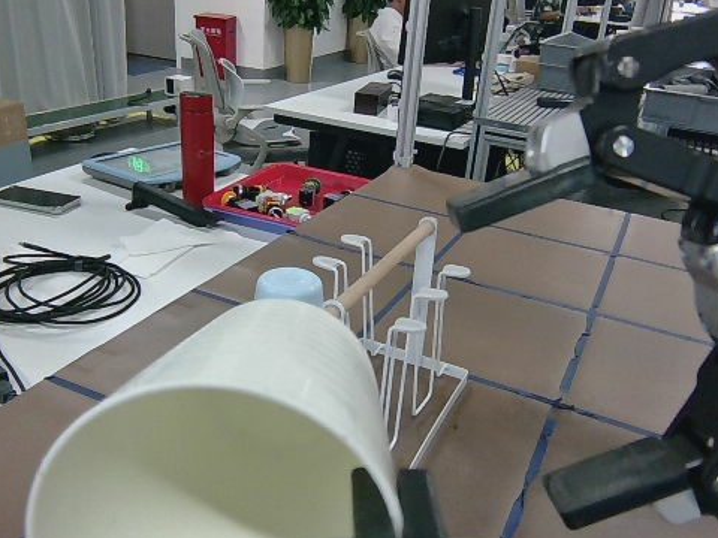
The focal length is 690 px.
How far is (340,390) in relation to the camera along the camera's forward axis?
0.16m

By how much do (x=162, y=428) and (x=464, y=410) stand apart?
557mm

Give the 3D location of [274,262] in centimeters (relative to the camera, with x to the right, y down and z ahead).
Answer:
(-12.3, -1.0, 100.3)

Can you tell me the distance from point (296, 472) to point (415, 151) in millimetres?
1312

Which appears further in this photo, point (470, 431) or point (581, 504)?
point (470, 431)

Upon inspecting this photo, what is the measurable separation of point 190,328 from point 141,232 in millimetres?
482

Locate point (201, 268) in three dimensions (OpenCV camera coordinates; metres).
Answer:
(-0.259, -0.001, 1.135)

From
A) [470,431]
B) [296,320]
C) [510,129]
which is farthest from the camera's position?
[510,129]

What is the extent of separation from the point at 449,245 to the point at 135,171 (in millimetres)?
726

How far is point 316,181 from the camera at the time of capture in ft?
4.84

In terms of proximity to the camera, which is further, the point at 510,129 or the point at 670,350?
the point at 510,129

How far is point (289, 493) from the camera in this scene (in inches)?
8.08

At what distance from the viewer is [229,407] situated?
212mm

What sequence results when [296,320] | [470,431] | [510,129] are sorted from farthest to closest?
[510,129], [470,431], [296,320]

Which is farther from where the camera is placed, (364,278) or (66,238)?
(66,238)

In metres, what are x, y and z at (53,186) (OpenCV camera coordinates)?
(-0.631, -0.171, 1.419)

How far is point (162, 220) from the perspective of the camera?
1.30 metres

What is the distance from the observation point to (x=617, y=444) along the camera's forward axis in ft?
2.26

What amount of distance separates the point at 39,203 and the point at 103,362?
0.69 meters

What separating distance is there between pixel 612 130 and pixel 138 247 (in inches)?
43.70

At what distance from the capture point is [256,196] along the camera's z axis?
4.485 ft

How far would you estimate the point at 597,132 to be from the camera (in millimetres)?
174

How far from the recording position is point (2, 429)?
2.082 ft
